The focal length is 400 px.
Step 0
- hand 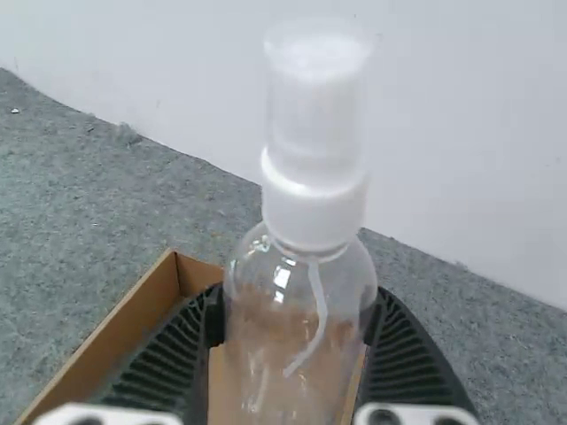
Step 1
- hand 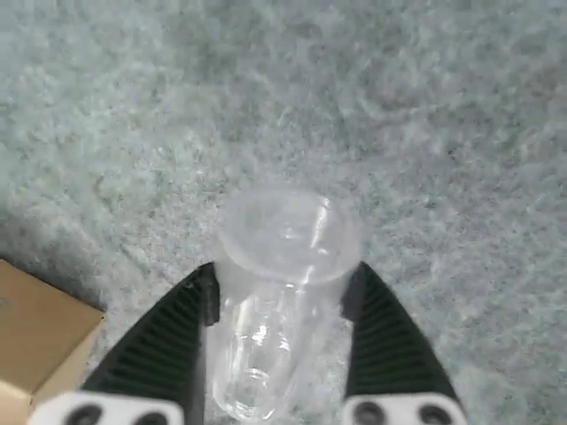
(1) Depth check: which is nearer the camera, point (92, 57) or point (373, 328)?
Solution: point (373, 328)
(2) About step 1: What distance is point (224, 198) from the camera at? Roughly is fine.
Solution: 17 centimetres
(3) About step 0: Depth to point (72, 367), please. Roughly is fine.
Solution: 22 centimetres
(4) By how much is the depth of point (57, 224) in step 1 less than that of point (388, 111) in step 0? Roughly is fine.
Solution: 16 centimetres
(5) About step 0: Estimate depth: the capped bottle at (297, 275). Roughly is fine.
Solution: 10 centimetres
